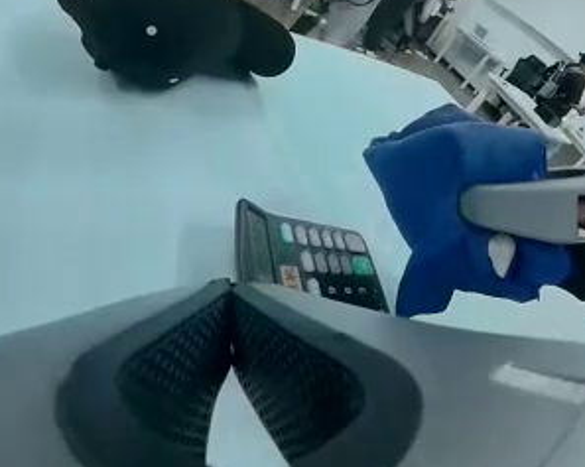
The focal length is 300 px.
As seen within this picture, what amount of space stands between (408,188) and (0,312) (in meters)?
0.28

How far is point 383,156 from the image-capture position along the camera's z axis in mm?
222

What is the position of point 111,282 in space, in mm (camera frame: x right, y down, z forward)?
(-113, 38, 175)

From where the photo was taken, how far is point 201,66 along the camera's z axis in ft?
0.81

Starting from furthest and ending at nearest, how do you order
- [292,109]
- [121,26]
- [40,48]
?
[292,109], [40,48], [121,26]

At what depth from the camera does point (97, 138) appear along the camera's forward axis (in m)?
0.21

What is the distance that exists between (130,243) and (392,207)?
20.0 centimetres

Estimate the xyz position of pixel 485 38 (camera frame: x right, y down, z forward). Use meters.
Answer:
(3.467, -2.980, 4.030)

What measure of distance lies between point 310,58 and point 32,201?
0.51m

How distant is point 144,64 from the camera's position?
0.21 meters

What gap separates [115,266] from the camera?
0.18 metres

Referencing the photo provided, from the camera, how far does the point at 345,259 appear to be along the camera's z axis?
0.25 m

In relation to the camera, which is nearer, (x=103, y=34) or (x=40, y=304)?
(x=40, y=304)

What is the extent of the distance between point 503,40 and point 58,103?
19.606 ft

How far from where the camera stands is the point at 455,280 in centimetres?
22.7

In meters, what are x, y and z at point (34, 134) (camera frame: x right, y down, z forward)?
(-0.211, -0.068, 0.179)

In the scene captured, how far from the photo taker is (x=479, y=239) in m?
0.19

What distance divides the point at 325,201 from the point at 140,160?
185 mm

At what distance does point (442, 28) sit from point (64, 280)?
632.2cm

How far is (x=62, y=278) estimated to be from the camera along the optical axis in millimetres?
159

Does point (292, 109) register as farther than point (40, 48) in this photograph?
Yes

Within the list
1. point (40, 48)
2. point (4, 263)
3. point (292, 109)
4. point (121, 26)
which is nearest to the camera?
point (4, 263)

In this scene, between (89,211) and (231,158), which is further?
(231,158)
